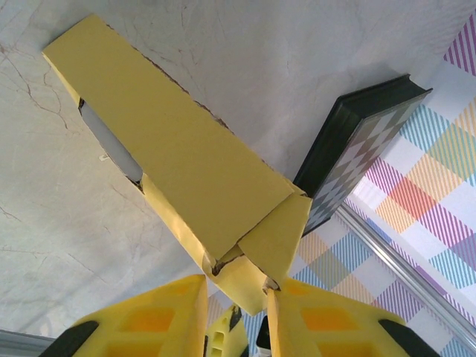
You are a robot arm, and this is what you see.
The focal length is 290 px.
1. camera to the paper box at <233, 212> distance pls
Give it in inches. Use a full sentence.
From where the picture was taken, the paper box at <233, 212> is about 3.5 in away.
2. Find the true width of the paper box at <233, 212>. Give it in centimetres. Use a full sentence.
A gripper closing on the paper box at <233, 212> needs an opening of about 3.8 cm.
